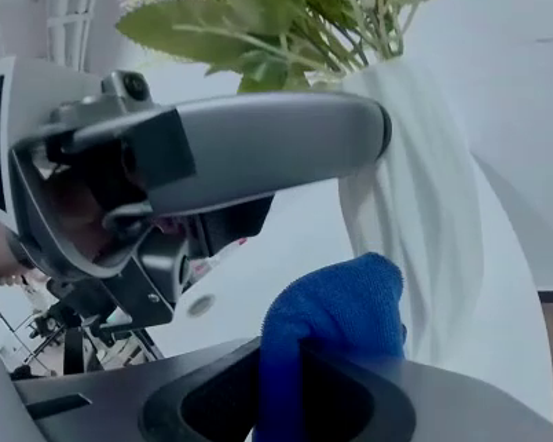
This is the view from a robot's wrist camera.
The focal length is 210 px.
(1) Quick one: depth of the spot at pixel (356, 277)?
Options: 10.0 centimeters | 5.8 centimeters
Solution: 10.0 centimeters
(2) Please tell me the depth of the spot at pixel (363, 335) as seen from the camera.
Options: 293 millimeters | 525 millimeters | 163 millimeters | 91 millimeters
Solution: 91 millimeters
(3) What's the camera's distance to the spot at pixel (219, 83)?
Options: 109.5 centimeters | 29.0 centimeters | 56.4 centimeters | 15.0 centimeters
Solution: 109.5 centimeters
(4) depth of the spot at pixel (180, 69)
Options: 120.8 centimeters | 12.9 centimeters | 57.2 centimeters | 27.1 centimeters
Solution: 120.8 centimeters
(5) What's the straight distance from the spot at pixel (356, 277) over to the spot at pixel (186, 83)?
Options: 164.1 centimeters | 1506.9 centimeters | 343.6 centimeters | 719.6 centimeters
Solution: 164.1 centimeters
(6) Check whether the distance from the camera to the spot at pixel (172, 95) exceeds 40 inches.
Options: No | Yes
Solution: Yes
